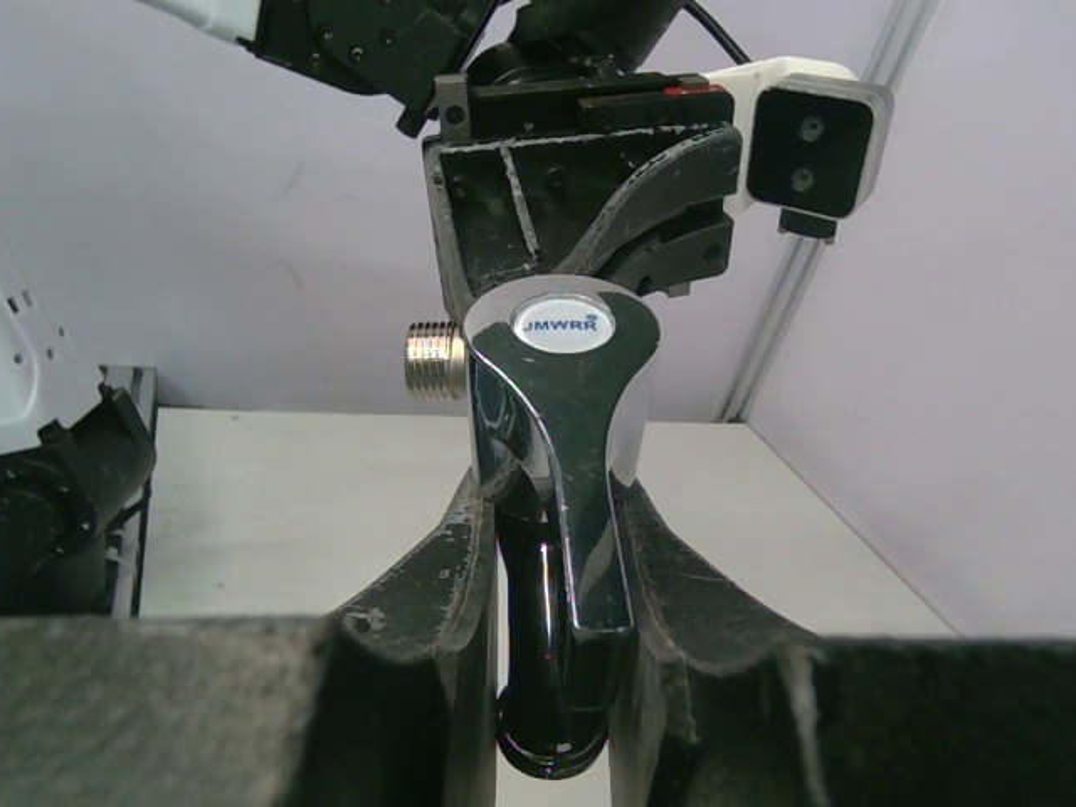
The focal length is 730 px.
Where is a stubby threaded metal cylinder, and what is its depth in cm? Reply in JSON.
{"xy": [434, 360], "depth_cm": 17.6}
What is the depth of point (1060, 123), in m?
0.669
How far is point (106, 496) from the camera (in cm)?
40.3
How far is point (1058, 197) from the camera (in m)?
0.669
